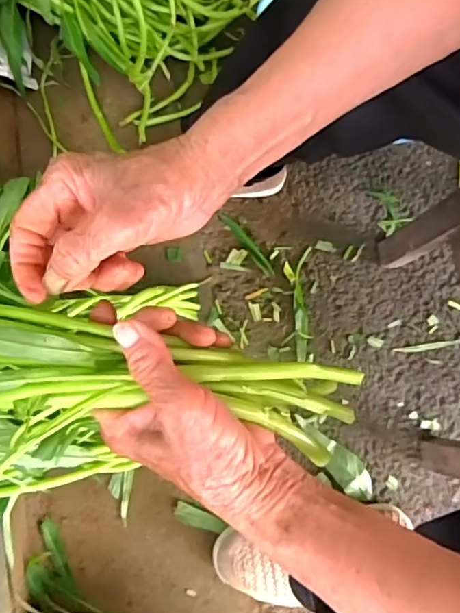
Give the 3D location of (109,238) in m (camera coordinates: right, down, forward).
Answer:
(-0.057, -0.034, 0.240)

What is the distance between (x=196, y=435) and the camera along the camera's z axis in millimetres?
254

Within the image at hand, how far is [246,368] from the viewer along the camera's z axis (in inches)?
11.47

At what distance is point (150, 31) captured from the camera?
0.718 metres

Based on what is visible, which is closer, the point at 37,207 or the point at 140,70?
the point at 37,207

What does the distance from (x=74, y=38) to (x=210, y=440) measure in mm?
601

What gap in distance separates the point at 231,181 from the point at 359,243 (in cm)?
50.8

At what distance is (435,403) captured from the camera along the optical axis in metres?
0.730

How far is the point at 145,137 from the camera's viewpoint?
72.2cm

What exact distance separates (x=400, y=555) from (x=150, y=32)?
2.352 feet

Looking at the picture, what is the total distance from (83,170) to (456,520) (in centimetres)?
33.2

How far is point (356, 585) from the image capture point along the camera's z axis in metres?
0.245

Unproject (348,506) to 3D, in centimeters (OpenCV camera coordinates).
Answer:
(5.5, 9.2, 27.4)

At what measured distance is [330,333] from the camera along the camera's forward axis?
72.7 centimetres

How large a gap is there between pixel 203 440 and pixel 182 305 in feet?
1.494

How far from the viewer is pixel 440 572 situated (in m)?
0.253

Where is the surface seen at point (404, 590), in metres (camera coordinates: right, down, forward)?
(0.071, 0.114, 0.242)

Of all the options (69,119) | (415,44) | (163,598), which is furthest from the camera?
(69,119)

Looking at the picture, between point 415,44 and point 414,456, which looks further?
point 414,456

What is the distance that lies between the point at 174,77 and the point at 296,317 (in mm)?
410

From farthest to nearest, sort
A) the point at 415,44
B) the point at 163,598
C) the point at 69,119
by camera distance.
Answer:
the point at 69,119, the point at 163,598, the point at 415,44

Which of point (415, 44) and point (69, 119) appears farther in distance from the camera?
point (69, 119)

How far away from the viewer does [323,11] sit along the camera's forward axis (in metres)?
0.252
